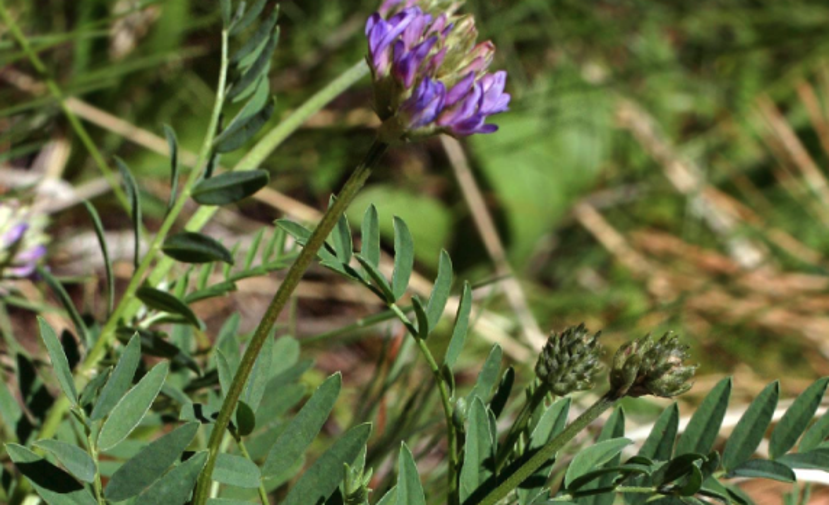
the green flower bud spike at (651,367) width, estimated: 0.9 centimetres.
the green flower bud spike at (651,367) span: 1.3 centimetres.
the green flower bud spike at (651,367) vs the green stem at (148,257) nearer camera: The green flower bud spike.
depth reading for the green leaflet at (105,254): 24.6 centimetres.
